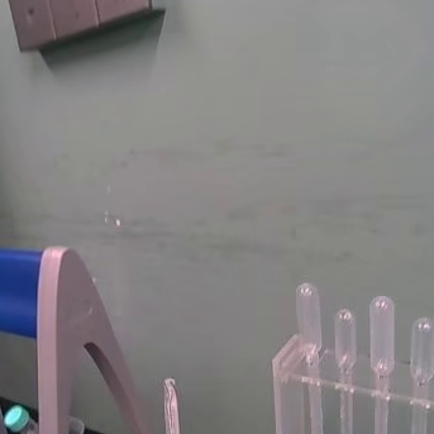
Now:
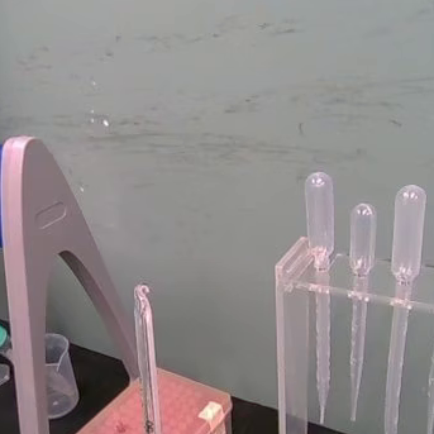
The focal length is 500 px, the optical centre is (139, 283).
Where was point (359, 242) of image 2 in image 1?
[343, 341]
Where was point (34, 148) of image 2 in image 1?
[69, 257]
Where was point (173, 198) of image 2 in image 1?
[179, 291]
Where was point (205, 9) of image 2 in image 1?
[208, 132]
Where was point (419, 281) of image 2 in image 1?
[394, 375]
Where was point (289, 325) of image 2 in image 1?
[285, 412]
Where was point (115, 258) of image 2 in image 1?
[123, 345]
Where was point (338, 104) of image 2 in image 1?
[325, 214]
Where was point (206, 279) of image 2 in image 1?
[210, 366]
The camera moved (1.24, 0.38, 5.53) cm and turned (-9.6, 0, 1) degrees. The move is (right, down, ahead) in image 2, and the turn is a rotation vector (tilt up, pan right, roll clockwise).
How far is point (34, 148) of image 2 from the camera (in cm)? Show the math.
Match in image 1: (69, 257)
Lens distortion: small
Corrected for the turn = (69, 257) rotated by (9.6, 0, -1) degrees = (66, 173)
Shift in x = 66 − 34 = 32 px
Pixels from centre = 66 − 139 = -73 px
Depth = (focal length × move right − pixels from centre × move ahead) ÷ shift = (500 × 1.24 − (-73) × 5.53) ÷ 32 = (620 − (-403.69)) ÷ 32 = 1023.69 ÷ 32 = 32.0 cm
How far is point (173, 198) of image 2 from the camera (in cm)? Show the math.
Match in image 1: (179, 291)
Lens distortion: small
Corrected for the turn = (179, 291) rotated by (9.6, 0, -1) degrees = (179, 206)
Shift in y = 206 − 198 = 8 px, too small to triangulate
Depth ≈ 73.9 cm
